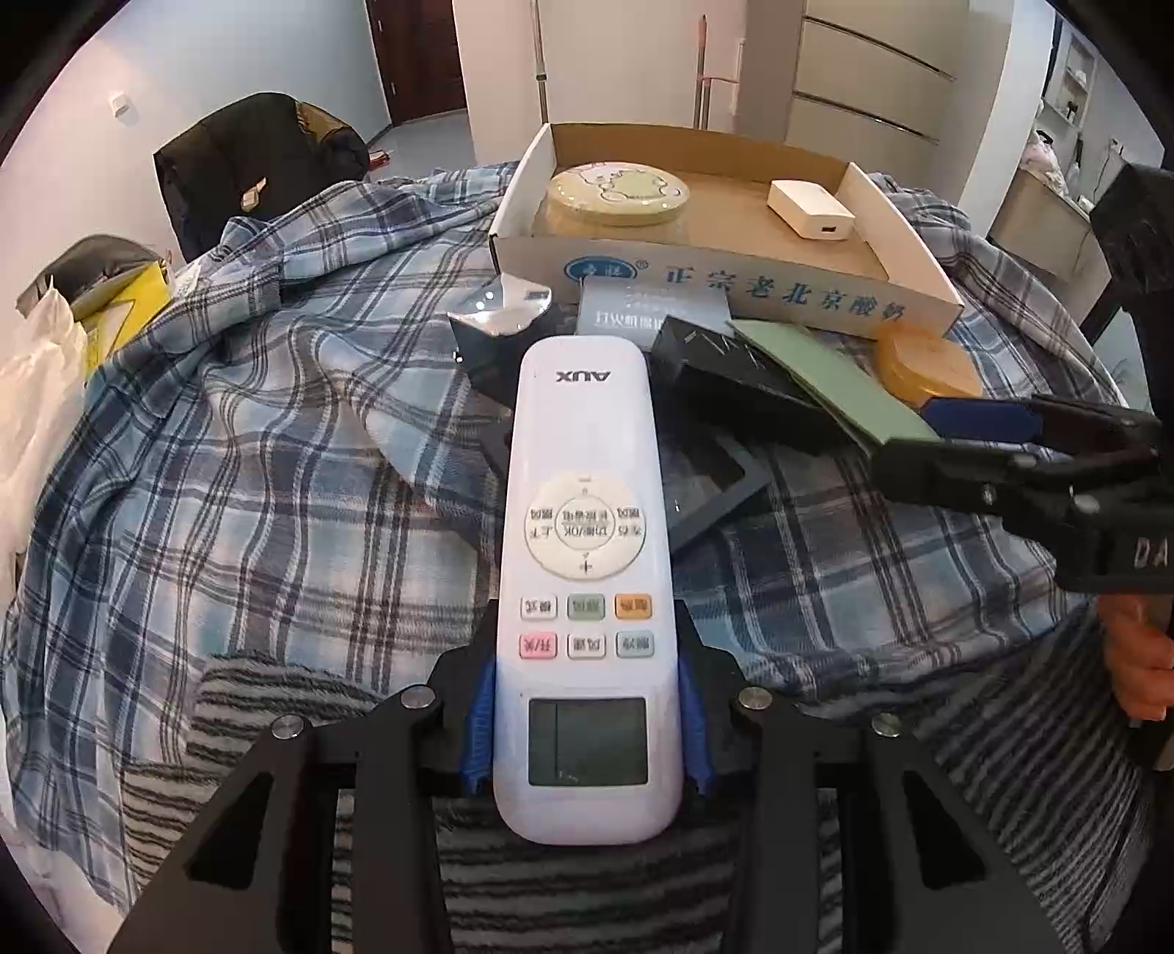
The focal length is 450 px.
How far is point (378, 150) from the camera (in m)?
2.383
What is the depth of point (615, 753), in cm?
8.1
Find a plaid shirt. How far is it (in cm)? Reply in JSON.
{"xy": [271, 478], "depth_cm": 15.6}
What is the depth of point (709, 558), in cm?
14.2
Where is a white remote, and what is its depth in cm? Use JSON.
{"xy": [588, 713], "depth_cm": 8.5}
